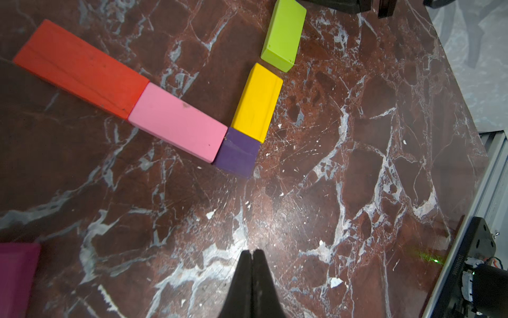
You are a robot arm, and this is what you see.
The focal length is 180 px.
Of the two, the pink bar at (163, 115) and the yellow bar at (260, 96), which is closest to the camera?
the pink bar
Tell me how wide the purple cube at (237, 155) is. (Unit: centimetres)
3.0cm
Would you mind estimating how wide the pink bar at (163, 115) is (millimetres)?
29mm
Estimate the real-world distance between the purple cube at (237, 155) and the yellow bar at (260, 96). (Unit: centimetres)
5.2cm
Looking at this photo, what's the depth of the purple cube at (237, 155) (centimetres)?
14.0cm
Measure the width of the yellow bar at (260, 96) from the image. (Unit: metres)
0.030m
